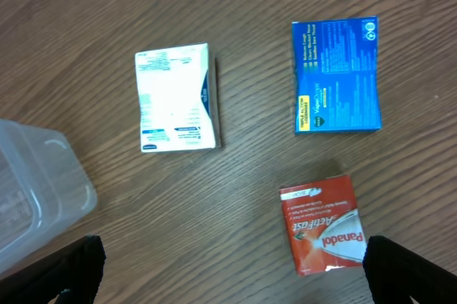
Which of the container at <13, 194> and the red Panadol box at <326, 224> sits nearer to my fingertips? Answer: red Panadol box
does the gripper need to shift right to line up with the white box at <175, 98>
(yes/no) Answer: No
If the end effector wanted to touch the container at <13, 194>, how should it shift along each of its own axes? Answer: 286 mm to the left / 129 mm down / 226 mm forward
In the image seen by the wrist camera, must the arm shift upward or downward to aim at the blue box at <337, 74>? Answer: up
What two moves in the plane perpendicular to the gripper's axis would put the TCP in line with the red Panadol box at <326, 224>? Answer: 92 mm to the right / 105 mm down
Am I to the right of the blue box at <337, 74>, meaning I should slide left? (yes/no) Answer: No
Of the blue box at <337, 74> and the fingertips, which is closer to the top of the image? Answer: The blue box at <337, 74>
